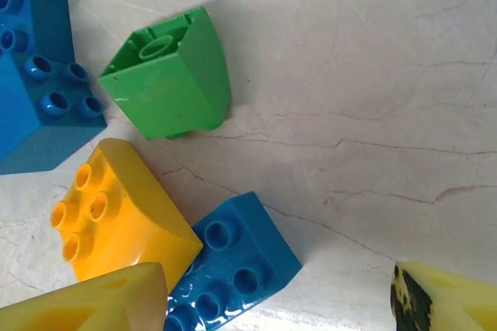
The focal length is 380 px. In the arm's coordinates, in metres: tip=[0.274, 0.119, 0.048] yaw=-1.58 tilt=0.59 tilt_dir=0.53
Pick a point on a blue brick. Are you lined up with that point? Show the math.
Blue brick: pixel (229, 277)
Spot straight below the gripper: (313, 246)
Offset right in the picture ≈ -0.023 m
Offset up in the picture ≈ -0.006 m
Picture right, in the arm's axes = (cos(yaw), sin(yaw)) = (cos(-1.58), sin(-1.58)) = (-0.009, -1.000)
Picture up, in the arm's axes = (-sin(yaw), cos(yaw)) = (1.000, -0.009)
Move = offset right × picture right + offset up × picture up = -0.023 × (-0.009, -1.000) + (-0.006) × (1.000, -0.009) = (-0.006, 0.023) m
New position = tip + move = (0.274, 0.119) + (-0.006, 0.023) = (0.268, 0.142) m
Distance to move = √((-0.006)² + 0.023²) = 0.024 m
Lined up (within 0.02 m)? 0.024 ≥ 0.02, so no
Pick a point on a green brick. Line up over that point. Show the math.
Green brick: pixel (171, 81)
Spot straight below the gripper: (313, 246)
Offset right in the picture ≈ -0.038 m
Offset up in the picture ≈ 0.055 m
Picture right, in the arm's axes = (cos(yaw), sin(yaw)) = (cos(-1.58), sin(-1.58)) = (-0.009, -1.000)
Picture up, in the arm's axes = (-sin(yaw), cos(yaw)) = (1.000, -0.009)
Move = offset right × picture right + offset up × picture up = -0.038 × (-0.009, -1.000) + 0.055 × (1.000, -0.009) = (0.055, 0.038) m
New position = tip + move = (0.274, 0.119) + (0.055, 0.038) = (0.329, 0.157) m
Distance to move = √(0.055² + 0.038²) = 0.067 m
Lined up to begin with (within 0.02 m)? 0.067 ≥ 0.02, so no
